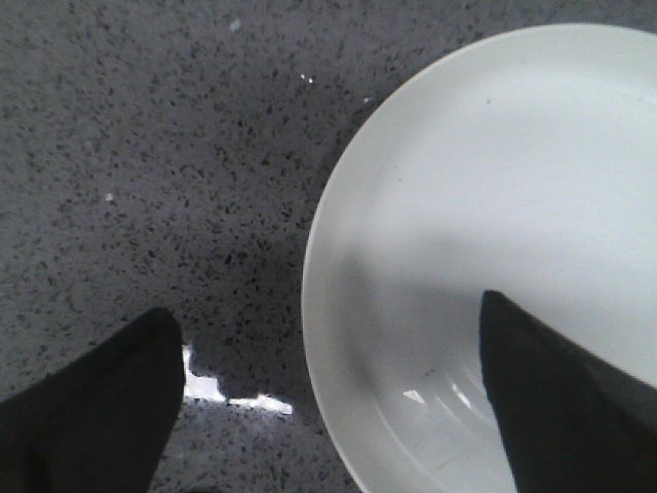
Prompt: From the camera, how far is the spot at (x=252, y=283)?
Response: ~18 cm

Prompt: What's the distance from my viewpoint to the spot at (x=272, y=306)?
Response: ~18 cm

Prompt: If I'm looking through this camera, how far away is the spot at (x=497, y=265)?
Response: ~18 cm

